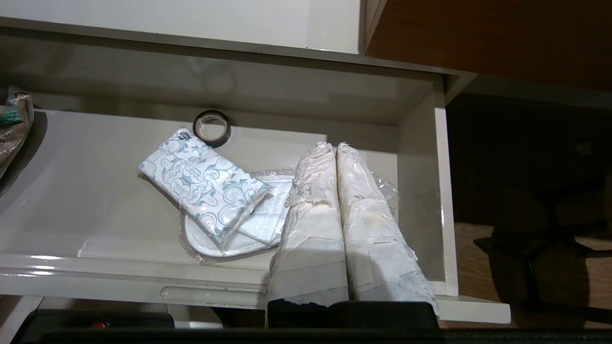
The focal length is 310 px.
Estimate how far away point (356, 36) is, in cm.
37.9
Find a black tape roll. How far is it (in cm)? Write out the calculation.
Pixel: (211, 115)
Endpoints: (198, 115), (227, 139)
Apparent size = √((227 − 198)² + (139 − 115)²) = 38 px
True size ≈ 7.0 cm
Depth = focal length × true size ÷ apparent size = 310 × 7.0 ÷ 38 = 57.1 cm
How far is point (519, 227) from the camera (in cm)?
98.4
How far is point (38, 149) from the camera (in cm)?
50.8
